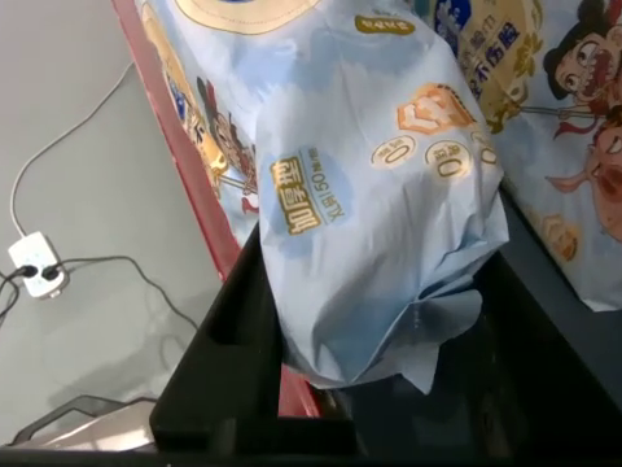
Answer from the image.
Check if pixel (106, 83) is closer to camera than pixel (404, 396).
no

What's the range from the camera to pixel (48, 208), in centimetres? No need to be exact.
127

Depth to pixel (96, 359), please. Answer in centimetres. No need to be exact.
113

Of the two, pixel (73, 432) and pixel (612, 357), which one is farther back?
pixel (73, 432)

